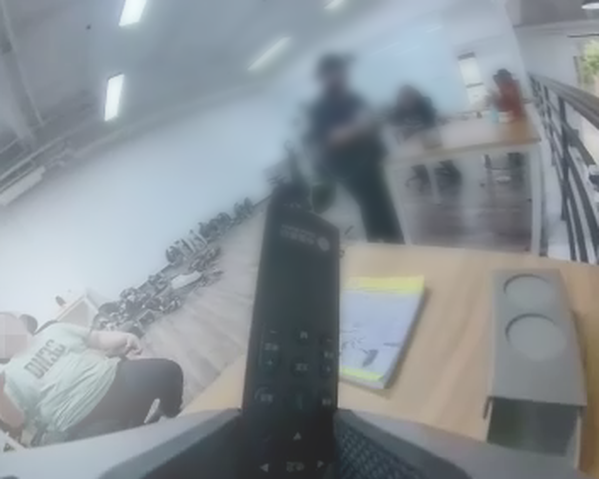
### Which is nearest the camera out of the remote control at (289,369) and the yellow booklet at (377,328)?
The remote control.

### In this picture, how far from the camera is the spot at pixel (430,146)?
156 cm.

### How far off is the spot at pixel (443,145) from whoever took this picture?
150 cm.

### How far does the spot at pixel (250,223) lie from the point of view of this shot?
511 cm.

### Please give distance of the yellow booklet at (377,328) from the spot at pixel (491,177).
315 cm.

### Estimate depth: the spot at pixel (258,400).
8 cm.

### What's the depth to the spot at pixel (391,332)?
42 cm.

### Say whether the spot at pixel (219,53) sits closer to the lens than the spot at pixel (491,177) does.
No.

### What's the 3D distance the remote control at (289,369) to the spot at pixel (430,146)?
181 cm.

